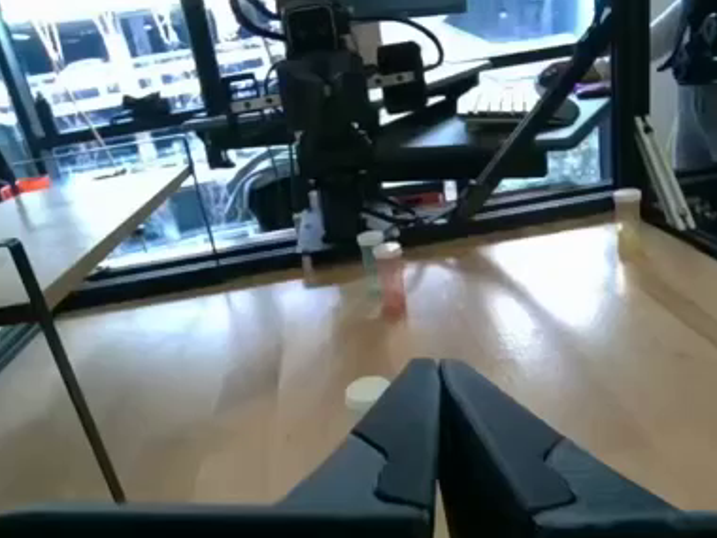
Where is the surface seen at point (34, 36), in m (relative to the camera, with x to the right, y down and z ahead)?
(-1.653, -1.187, 3.196)

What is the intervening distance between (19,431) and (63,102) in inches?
127.73

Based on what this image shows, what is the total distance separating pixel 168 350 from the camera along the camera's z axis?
0.592 m

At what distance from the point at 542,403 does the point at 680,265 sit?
272 millimetres

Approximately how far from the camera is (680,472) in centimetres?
32.7

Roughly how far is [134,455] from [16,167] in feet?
8.152

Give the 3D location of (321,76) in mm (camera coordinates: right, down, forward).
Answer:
(-33, -176, 566)

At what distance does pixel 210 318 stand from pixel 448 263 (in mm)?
267

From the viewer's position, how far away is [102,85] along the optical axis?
3.308m

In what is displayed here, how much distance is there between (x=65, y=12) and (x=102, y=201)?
10.378ft

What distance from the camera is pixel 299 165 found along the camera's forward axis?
715mm

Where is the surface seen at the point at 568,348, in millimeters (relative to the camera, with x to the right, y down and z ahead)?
(165, 62, 471)

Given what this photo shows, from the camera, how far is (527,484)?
6.2cm

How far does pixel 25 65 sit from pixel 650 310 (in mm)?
3525

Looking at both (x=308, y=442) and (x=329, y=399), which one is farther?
(x=329, y=399)

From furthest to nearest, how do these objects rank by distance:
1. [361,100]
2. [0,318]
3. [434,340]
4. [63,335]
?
[63,335] > [361,100] > [434,340] > [0,318]

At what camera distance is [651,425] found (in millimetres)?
367

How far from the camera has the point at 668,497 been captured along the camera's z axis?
311 millimetres

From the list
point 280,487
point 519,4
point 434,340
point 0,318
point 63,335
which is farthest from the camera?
point 519,4

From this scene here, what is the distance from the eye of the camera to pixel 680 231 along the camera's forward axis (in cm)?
65.7

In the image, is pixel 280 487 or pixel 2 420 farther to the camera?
pixel 2 420

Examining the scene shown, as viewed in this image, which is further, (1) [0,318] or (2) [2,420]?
(2) [2,420]

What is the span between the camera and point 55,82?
128.59 inches
